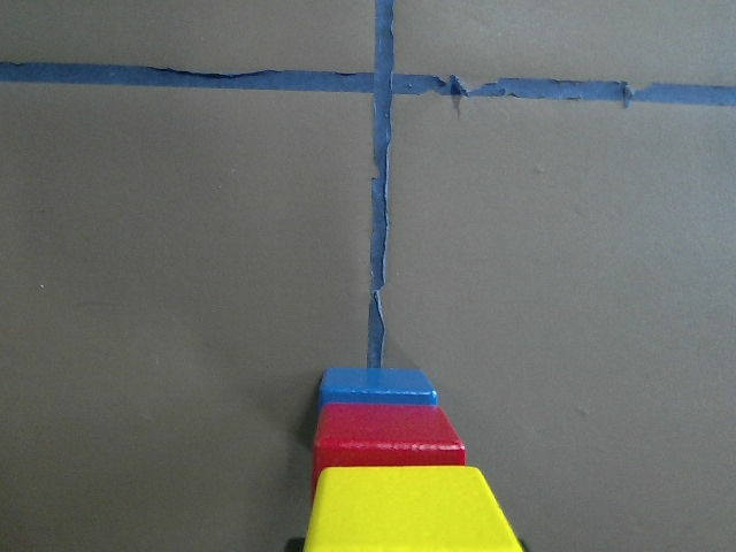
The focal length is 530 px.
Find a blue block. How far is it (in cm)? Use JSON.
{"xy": [369, 385], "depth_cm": 23.1}
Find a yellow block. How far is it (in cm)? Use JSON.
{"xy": [409, 508], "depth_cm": 14.2}
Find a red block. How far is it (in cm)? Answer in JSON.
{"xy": [357, 434], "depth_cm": 18.8}
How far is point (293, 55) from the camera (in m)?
0.267
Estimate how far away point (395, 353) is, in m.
0.272
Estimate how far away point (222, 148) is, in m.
0.267
